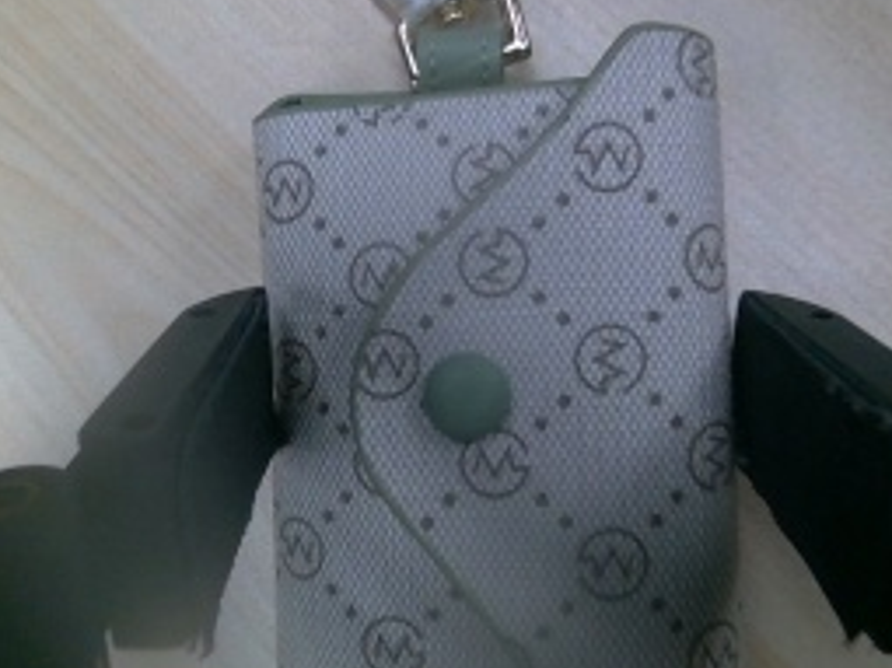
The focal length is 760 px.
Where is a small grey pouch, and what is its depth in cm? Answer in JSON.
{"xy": [498, 267], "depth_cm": 9.2}
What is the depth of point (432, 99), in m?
0.10
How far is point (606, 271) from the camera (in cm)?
9.1
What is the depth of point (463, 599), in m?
0.09
